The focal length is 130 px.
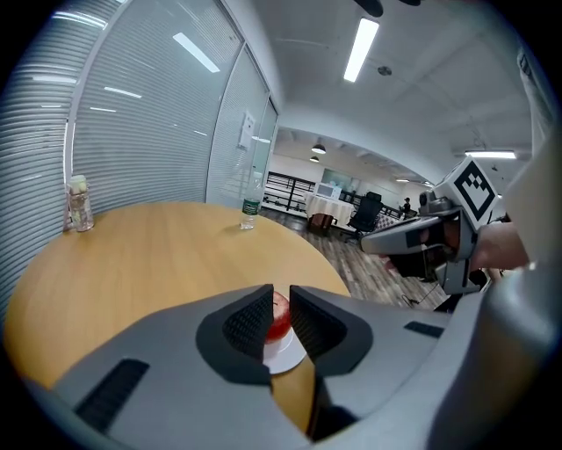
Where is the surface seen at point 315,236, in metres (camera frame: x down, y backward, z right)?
(0.253, -2.512, 0.668)

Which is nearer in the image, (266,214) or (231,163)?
(231,163)

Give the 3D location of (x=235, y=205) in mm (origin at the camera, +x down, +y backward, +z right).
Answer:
(-285, -1952, -694)

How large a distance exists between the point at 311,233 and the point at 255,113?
89.91 inches

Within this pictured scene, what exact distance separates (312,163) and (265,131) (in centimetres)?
233.6

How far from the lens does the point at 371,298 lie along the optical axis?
121.9cm

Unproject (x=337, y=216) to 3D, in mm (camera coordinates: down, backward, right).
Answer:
(-124, -2167, 967)

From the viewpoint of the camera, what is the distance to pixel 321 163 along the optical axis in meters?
4.029

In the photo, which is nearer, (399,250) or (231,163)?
(399,250)

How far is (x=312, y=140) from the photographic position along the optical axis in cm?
380.3

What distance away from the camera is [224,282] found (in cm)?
26.4

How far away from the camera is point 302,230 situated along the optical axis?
2.644 m

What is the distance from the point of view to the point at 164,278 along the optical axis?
218 mm

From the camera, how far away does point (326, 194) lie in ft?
7.719

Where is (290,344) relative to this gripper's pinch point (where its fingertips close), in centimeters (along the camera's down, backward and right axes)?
(13.6, -5.4, 0.6)

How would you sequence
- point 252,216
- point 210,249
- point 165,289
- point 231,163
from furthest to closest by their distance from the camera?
point 231,163, point 252,216, point 210,249, point 165,289

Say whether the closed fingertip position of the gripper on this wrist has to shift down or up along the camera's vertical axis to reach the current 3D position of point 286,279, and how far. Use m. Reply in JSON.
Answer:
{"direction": "down", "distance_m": 0.087}

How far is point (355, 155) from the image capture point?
3.732 metres

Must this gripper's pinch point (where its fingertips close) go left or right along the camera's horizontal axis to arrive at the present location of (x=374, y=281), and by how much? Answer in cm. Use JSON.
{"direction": "right", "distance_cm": 127.0}

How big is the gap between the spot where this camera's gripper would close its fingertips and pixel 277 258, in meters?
0.290

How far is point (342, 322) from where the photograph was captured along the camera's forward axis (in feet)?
0.185

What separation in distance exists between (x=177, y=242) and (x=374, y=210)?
316.4cm

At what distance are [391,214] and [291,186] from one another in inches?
122.38

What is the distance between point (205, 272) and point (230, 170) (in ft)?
5.008

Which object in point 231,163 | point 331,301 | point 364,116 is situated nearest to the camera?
point 331,301

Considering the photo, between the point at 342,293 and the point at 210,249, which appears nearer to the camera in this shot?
the point at 342,293

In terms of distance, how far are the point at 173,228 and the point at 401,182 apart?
596.9 cm
